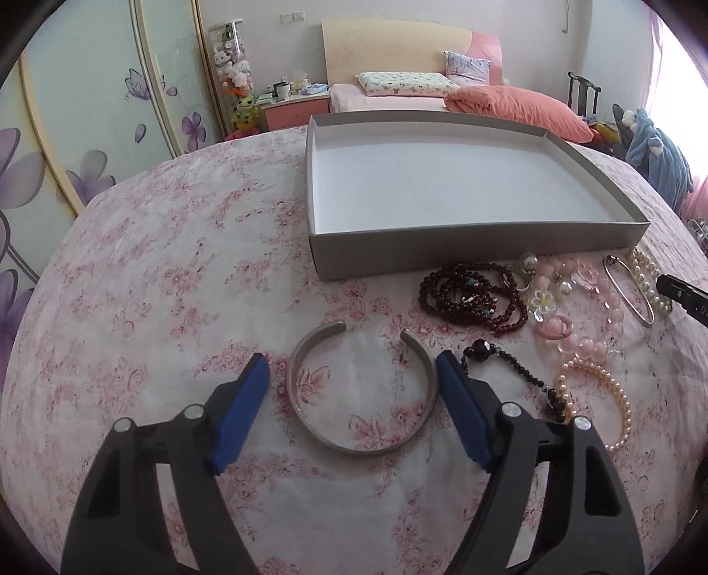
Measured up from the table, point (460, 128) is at two centimetres.
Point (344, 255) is two centimetres above the table.
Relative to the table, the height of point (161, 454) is five centimetres.
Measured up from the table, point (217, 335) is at zero centimetres.
